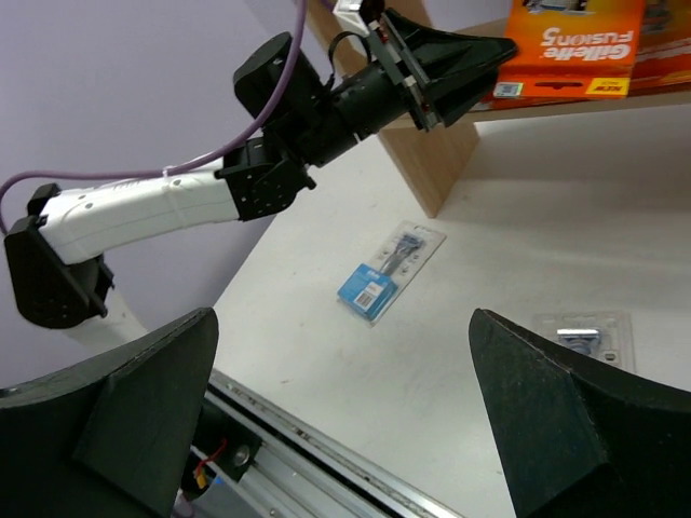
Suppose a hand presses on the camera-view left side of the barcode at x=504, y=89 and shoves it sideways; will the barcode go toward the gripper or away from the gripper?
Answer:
away from the gripper
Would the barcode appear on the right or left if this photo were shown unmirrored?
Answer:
right
